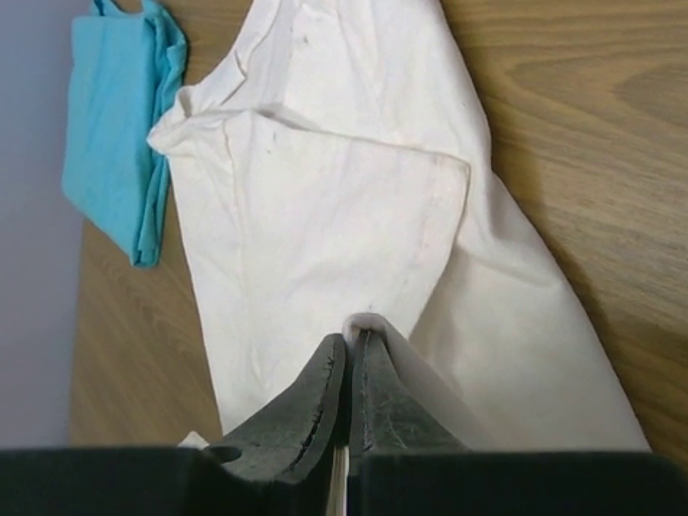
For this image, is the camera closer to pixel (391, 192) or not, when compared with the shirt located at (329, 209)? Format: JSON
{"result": true}
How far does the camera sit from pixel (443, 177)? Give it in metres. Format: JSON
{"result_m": 0.222}
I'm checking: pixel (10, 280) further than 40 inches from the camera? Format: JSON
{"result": false}
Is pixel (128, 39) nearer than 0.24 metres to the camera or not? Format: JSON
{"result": false}
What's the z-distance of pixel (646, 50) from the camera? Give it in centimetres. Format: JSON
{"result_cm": 17.6}
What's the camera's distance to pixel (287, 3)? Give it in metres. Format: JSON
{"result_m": 0.328}
